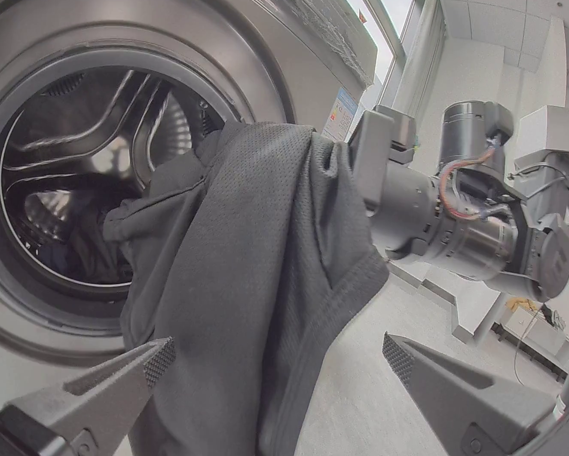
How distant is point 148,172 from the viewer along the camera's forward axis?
42.0cm

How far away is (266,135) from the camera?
103 mm

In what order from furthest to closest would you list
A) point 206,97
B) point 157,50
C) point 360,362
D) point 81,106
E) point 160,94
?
point 360,362
point 160,94
point 81,106
point 206,97
point 157,50

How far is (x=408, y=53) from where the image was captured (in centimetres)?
160.9

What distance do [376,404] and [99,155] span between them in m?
1.033

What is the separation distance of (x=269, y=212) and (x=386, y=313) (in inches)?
59.28

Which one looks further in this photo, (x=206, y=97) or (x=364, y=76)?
(x=364, y=76)

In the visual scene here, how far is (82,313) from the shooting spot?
205 millimetres

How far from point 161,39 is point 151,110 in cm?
29.9

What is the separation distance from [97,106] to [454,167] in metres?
0.520

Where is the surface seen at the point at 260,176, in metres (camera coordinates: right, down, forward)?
(-0.010, -0.022, 0.095)

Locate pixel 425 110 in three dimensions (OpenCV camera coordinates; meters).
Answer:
(1.554, -1.278, 2.033)

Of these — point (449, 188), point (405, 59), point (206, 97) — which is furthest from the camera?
point (405, 59)

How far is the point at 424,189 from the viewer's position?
112mm

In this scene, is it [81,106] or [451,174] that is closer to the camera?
[451,174]

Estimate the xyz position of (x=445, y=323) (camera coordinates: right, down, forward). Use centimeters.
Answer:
(131.7, 77.2, 150.7)

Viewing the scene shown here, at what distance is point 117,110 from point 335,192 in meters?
0.461

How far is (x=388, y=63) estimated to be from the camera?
164.4 centimetres

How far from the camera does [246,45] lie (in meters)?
0.188

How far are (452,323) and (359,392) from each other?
4.839 feet

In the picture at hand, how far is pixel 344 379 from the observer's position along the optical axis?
0.684m

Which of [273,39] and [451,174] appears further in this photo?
[273,39]

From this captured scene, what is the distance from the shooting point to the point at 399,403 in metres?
0.629
